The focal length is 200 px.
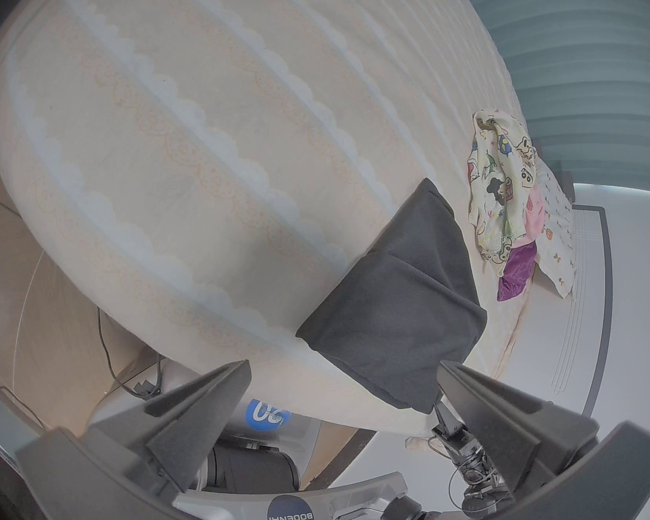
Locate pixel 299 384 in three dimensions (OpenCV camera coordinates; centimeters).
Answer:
(-2.4, 10.8, 16.0)

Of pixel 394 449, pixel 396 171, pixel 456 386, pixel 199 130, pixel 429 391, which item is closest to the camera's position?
pixel 456 386

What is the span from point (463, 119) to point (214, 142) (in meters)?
0.368

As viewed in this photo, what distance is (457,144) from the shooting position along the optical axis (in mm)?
246

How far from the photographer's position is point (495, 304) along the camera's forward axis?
43.3 cm

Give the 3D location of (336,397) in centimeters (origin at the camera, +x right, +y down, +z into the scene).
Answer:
(1.0, 14.0, 18.3)

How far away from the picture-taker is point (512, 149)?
0.246 meters

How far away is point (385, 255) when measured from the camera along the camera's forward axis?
0.170 m

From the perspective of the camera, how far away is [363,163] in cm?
16.6

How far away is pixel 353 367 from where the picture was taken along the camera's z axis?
0.552ft

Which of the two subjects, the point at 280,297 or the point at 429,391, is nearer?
the point at 280,297

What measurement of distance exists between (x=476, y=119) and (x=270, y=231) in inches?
16.79

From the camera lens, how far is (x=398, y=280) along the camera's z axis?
0.178m

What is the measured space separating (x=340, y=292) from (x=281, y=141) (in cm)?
11.8

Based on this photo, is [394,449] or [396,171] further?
[394,449]

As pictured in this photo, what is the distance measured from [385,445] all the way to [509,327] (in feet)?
2.501

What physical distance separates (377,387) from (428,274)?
0.136m

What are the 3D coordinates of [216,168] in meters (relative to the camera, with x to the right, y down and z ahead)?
(-0.068, -0.056, 0.113)

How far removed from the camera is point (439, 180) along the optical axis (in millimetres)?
225

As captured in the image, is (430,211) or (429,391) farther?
(429,391)

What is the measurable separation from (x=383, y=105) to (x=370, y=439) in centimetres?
119.3

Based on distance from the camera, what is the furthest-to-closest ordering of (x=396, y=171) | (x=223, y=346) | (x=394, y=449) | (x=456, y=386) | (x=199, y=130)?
(x=394, y=449)
(x=396, y=171)
(x=223, y=346)
(x=199, y=130)
(x=456, y=386)

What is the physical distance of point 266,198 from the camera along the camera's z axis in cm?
13.2
